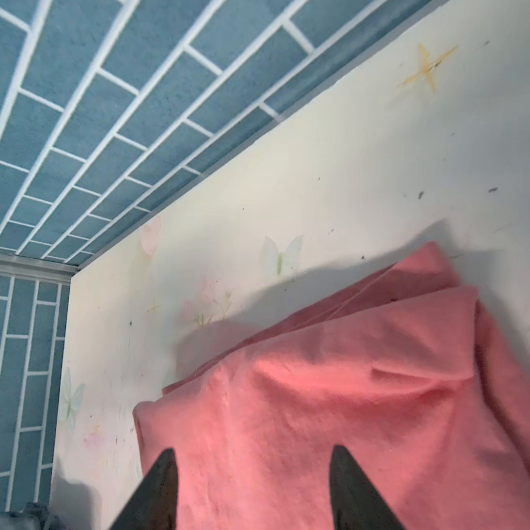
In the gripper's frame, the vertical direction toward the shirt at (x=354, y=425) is down.
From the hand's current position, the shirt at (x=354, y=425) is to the right.
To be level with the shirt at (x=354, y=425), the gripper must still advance 4 cm.
